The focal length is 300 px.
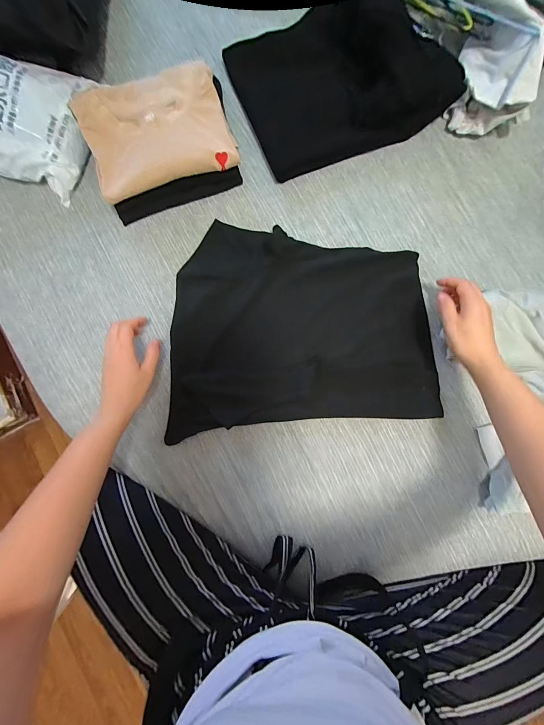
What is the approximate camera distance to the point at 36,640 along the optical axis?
0.875ft

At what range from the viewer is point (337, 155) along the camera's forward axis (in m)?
0.528

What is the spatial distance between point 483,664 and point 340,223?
2.157ft

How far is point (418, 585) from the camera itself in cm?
48.1

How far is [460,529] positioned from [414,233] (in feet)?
1.590

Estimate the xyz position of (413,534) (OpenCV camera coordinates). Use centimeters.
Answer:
(22.3, 27.2, 47.9)

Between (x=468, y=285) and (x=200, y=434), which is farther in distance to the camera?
(x=200, y=434)

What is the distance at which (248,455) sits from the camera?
490 millimetres

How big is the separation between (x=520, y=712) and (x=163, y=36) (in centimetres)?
115.6

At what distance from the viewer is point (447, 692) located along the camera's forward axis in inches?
15.11

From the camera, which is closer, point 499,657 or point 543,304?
point 499,657

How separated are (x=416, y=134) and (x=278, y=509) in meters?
0.676

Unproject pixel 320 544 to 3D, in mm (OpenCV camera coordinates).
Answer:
(78, 290, 483)

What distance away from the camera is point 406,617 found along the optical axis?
0.433 m

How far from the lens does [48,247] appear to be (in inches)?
20.52

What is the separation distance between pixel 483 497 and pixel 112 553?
55.8 centimetres

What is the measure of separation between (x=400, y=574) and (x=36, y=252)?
2.652ft

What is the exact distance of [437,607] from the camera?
0.445 m

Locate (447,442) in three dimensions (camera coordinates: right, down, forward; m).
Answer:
(0.279, 0.128, 0.482)

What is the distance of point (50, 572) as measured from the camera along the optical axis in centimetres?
29.6
